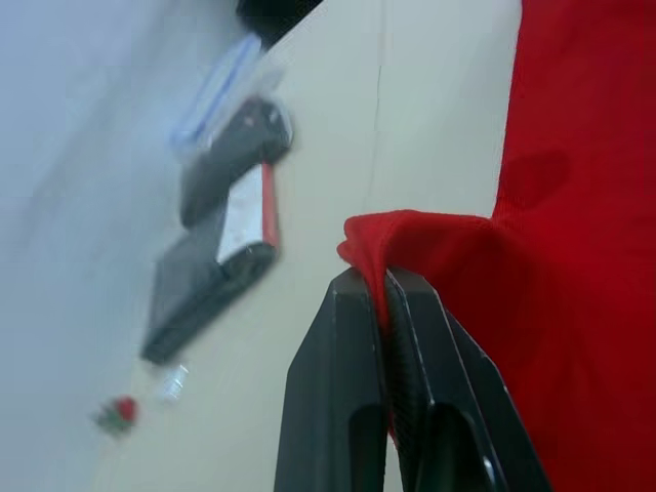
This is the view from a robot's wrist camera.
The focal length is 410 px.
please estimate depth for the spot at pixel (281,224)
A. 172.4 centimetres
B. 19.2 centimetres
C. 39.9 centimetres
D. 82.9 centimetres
C
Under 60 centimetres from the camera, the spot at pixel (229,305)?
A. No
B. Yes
B
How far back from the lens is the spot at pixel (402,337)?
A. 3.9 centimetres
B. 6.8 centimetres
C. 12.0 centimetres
B
